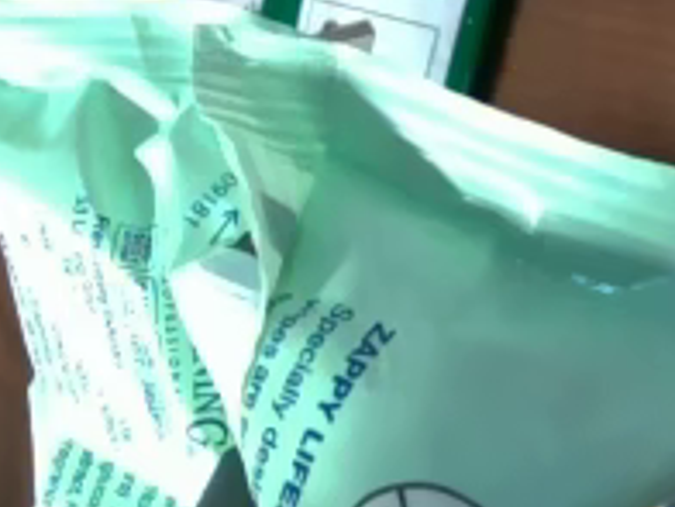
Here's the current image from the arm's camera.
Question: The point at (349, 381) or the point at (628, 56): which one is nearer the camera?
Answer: The point at (349, 381)

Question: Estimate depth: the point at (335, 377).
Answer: 0.083m

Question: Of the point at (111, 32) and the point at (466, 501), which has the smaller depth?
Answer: The point at (466, 501)

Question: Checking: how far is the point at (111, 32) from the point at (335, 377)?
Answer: 0.055m

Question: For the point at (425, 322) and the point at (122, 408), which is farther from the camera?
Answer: The point at (122, 408)

